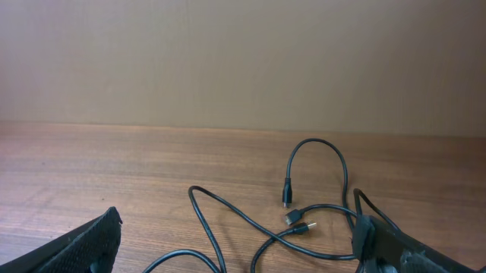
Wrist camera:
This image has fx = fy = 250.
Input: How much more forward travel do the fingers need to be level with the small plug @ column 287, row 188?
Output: 23.9cm.
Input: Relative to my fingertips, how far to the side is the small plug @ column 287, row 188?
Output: 7.0cm right.
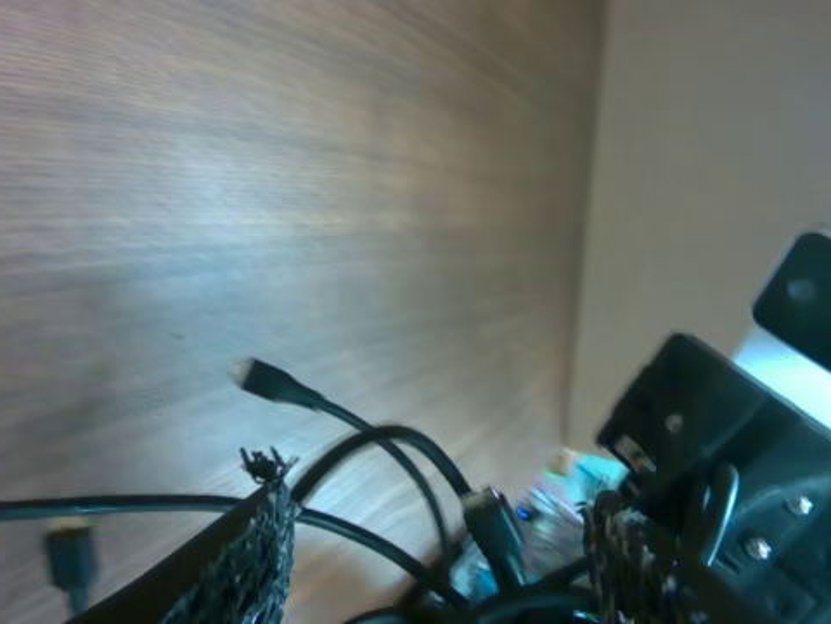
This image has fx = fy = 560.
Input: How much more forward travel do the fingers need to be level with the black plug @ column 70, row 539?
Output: 10.4cm.
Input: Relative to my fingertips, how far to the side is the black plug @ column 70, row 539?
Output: 16.6cm left.
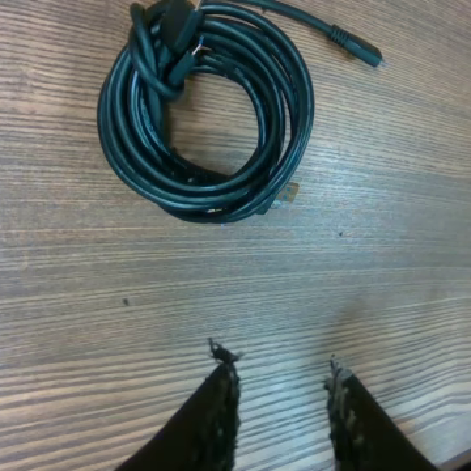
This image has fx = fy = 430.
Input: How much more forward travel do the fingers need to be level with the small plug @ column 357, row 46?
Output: 23.4cm.
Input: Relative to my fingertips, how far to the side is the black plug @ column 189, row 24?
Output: 4.4cm left.
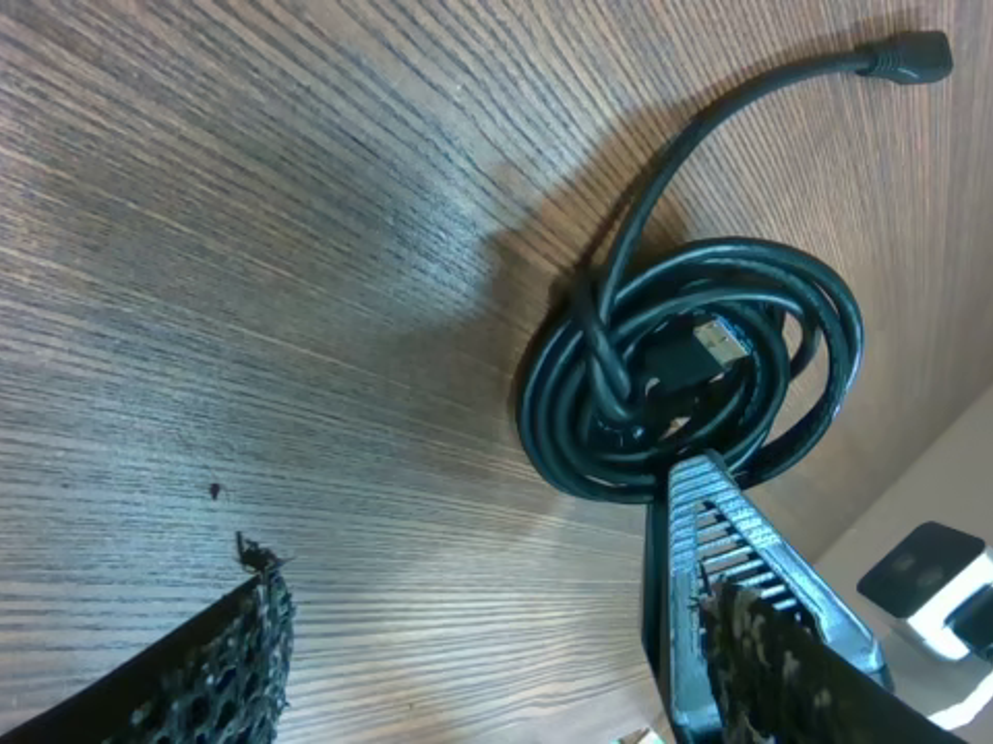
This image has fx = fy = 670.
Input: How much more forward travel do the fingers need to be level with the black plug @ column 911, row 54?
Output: 16.5cm.
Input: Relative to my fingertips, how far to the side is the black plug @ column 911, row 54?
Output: 12.9cm right.
